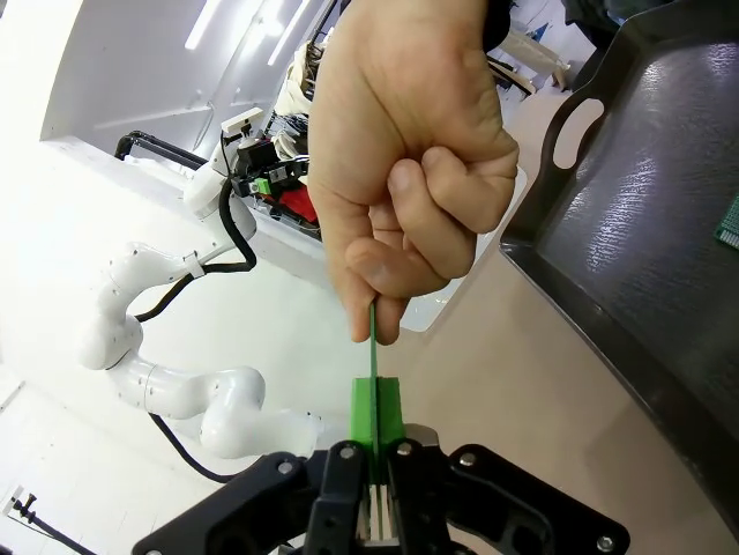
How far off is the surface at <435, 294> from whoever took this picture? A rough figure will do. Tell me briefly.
The depth is 618 millimeters.

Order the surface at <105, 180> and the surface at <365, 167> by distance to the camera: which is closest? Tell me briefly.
The nearer one is the surface at <365, 167>.

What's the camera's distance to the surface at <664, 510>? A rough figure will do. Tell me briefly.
I'd say 171 millimeters.

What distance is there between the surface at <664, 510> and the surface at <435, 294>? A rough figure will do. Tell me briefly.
Close to 467 millimeters.

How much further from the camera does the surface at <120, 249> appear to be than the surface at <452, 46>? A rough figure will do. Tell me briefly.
625 millimeters, approximately.

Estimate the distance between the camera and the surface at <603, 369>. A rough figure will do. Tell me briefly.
About 279 millimeters from the camera.

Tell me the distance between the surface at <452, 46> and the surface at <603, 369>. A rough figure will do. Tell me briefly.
~251 millimeters

